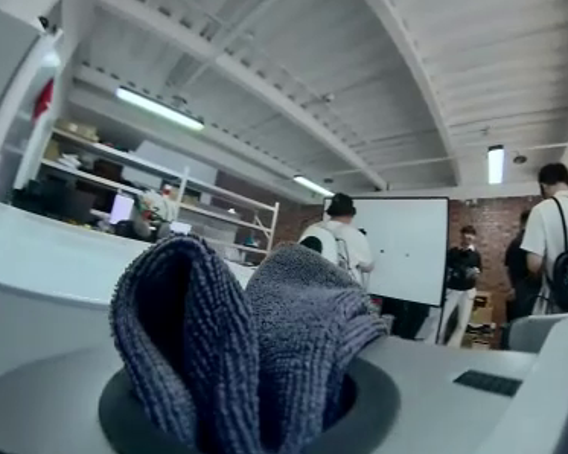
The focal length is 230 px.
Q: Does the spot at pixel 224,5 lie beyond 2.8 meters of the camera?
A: No
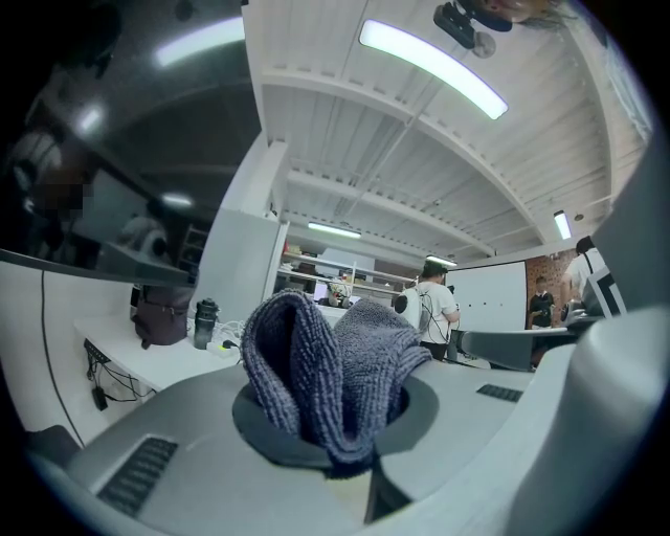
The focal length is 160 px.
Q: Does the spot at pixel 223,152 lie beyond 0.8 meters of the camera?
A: No
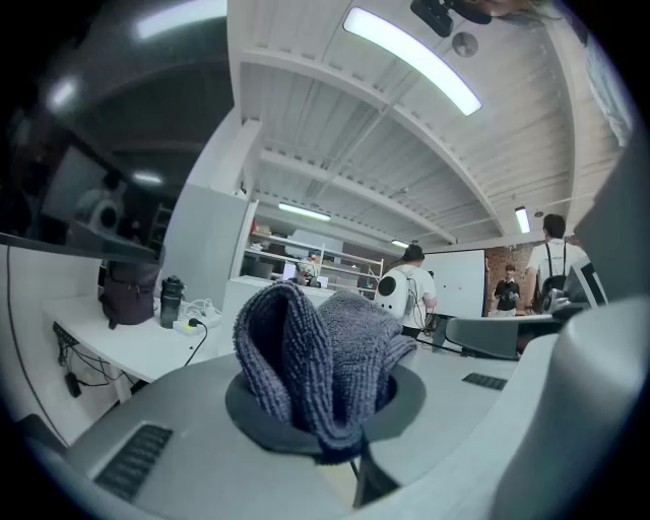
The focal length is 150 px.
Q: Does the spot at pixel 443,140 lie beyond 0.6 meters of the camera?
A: Yes
